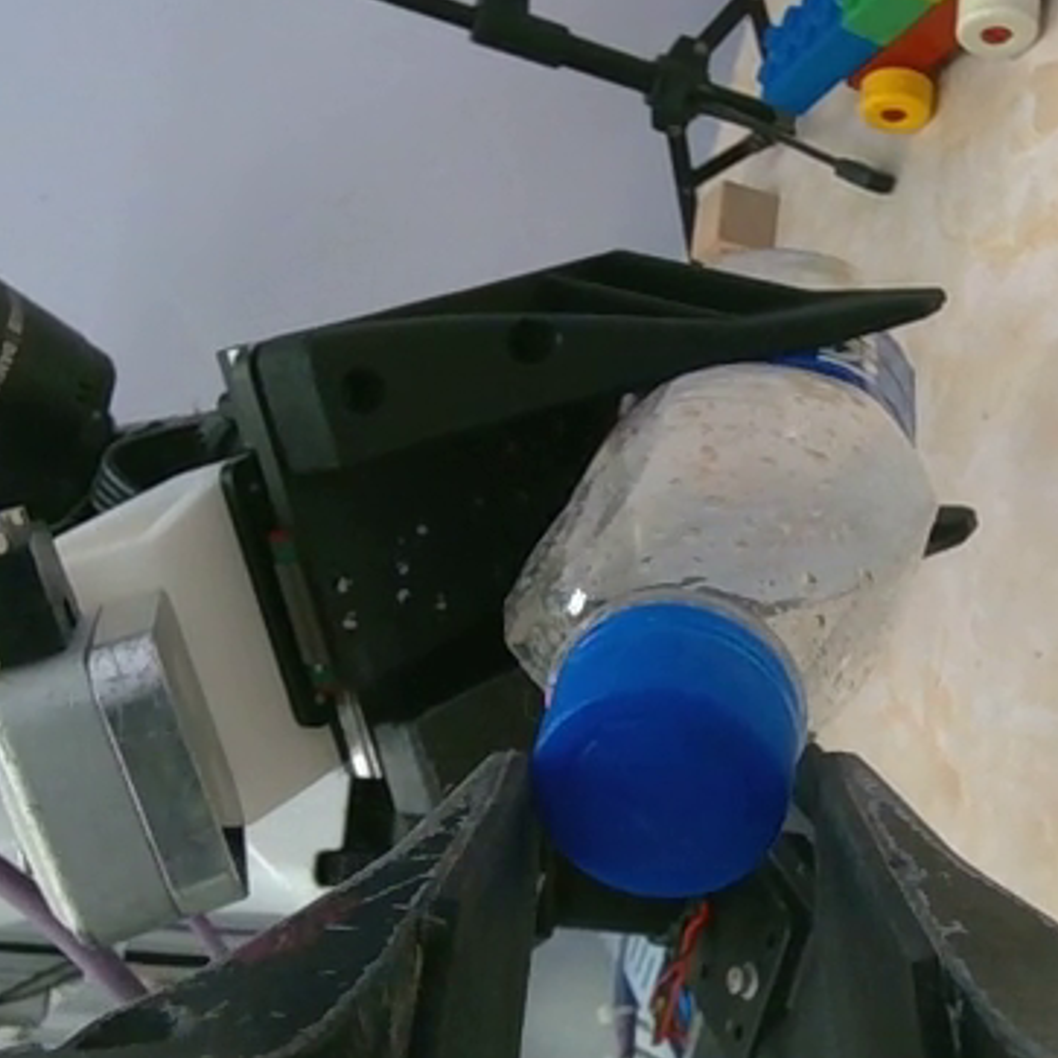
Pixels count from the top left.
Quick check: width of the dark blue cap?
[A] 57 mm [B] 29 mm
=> B
